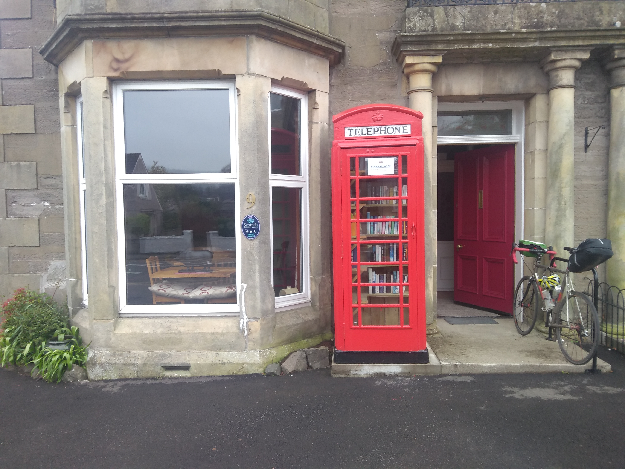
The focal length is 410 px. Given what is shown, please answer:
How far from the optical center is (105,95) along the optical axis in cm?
463

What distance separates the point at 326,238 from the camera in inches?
212

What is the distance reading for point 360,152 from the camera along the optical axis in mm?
4324

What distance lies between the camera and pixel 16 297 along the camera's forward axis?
531 centimetres

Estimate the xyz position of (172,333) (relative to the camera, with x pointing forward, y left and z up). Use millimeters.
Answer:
(4688, 1605, -1131)

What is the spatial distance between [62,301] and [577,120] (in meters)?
7.49

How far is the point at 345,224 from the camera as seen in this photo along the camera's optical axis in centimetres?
443

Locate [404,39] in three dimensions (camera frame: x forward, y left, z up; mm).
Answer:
(5129, -1151, 2443)

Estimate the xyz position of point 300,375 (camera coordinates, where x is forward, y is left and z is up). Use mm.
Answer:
(4574, 130, -1576)

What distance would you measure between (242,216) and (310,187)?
1.02 m

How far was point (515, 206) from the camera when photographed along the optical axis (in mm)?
6082

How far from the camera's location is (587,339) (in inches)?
190

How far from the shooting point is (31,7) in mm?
5477

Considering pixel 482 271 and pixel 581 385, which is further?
pixel 482 271

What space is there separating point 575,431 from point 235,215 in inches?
152

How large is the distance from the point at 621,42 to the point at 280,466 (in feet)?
20.4

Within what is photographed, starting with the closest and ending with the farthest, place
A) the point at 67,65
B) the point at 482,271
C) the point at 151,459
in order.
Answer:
1. the point at 151,459
2. the point at 67,65
3. the point at 482,271

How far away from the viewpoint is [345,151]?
4344 mm

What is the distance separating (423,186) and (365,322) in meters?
1.64

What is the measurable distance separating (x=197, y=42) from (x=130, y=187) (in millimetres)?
1835

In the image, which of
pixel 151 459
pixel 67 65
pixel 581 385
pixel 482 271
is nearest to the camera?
pixel 151 459

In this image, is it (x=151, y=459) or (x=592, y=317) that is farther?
(x=592, y=317)

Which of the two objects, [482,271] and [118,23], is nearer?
[118,23]
